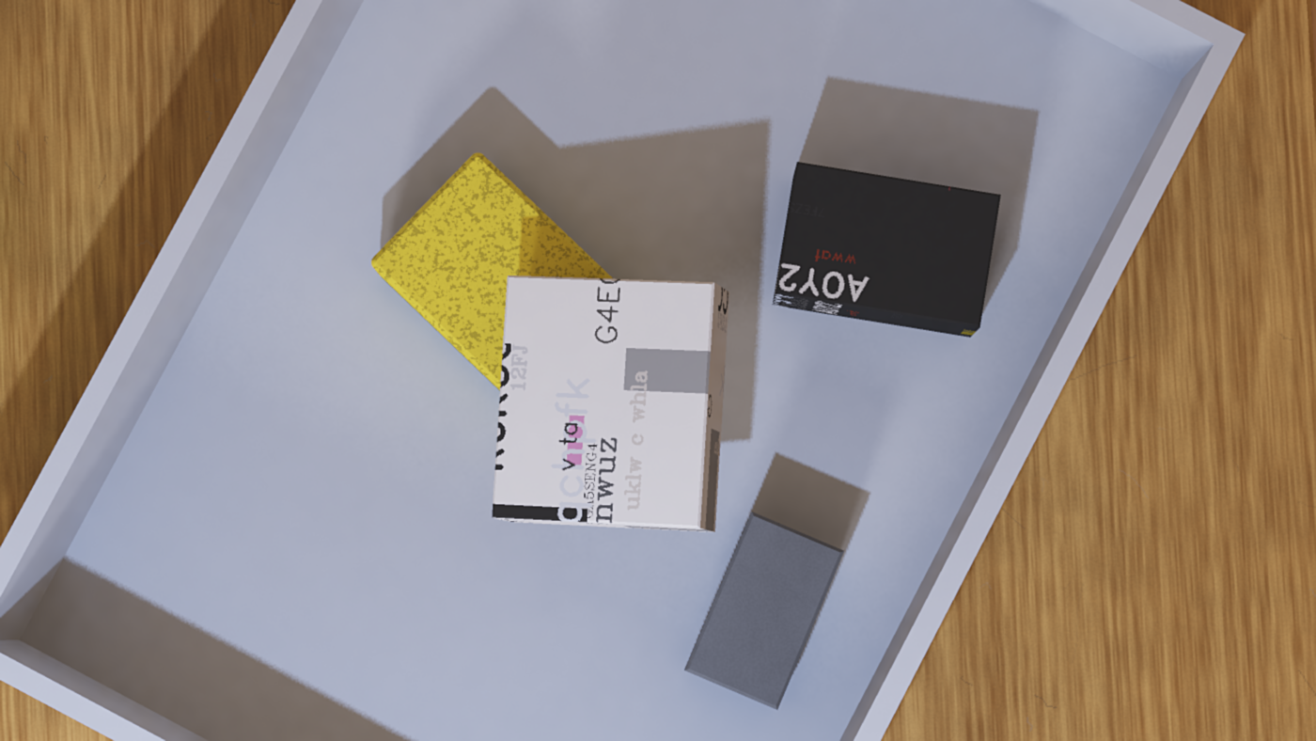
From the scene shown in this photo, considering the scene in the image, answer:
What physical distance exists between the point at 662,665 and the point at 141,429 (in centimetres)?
21.1

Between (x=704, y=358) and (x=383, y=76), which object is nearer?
(x=704, y=358)

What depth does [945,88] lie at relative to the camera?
119.7 cm

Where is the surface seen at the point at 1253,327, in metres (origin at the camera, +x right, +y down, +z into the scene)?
(0.221, -0.016, 1.192)

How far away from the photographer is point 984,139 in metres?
1.195

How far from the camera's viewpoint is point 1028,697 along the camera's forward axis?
3.875 feet

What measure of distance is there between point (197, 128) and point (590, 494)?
8.52 inches

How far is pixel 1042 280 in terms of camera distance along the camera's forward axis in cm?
119.1

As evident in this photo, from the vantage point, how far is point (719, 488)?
1185 mm

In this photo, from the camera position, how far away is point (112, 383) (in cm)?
111.7

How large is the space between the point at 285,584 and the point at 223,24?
210 millimetres

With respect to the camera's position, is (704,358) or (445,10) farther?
(445,10)

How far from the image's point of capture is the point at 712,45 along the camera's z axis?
1.199 meters

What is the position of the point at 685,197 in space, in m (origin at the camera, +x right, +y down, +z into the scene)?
(0.010, -0.064, 1.194)

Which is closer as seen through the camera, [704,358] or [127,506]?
[704,358]

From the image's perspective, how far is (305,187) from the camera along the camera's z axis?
1.195 meters

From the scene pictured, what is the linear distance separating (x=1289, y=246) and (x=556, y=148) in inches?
10.82

